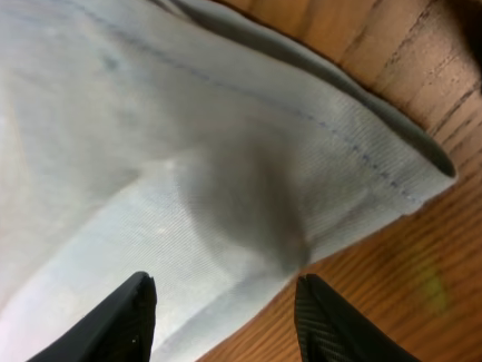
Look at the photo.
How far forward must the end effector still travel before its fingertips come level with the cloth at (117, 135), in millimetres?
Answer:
about 27 millimetres
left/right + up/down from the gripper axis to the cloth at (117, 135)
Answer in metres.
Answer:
left: 0.031 metres, up: 0.034 metres
